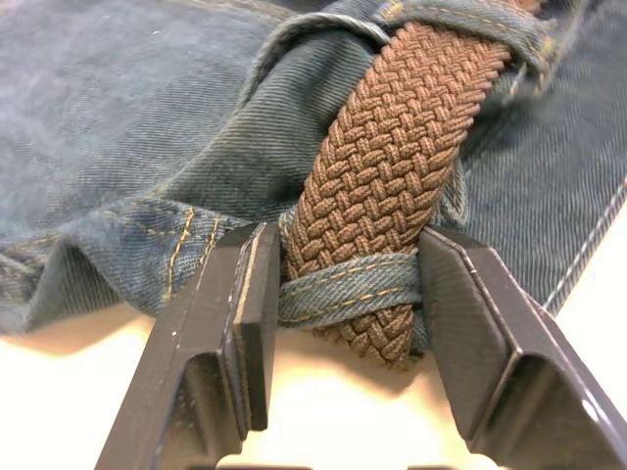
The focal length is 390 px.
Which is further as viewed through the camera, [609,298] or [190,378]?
[609,298]

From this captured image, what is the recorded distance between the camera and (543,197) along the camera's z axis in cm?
10.2

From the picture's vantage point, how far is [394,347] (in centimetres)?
9.5

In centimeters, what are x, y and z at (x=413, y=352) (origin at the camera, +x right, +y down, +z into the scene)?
(2.4, 2.9, 9.0)

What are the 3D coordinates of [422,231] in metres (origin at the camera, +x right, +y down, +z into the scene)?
(0.027, 0.000, 0.093)

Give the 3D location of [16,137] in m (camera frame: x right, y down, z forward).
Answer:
(-0.110, -0.035, 0.143)

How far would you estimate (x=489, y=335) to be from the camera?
0.210ft

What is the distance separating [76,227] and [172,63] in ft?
0.265

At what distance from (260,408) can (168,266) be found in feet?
0.136

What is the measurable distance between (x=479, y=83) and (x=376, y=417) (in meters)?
0.085

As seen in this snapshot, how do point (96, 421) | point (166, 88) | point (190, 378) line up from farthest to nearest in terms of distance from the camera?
point (166, 88)
point (96, 421)
point (190, 378)

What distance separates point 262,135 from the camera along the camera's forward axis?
0.328 ft

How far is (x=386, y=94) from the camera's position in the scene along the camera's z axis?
9.6 cm

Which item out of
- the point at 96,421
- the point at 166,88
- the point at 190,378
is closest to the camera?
the point at 190,378

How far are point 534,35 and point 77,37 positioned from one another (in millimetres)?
177

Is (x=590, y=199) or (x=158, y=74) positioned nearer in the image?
(x=590, y=199)

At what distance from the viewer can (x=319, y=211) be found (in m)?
0.089

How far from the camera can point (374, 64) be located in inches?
4.01

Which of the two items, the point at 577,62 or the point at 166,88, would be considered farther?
the point at 166,88

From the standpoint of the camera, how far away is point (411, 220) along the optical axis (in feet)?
0.287

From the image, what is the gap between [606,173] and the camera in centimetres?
10.3

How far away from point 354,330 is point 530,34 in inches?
3.52

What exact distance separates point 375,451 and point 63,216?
10.6 centimetres
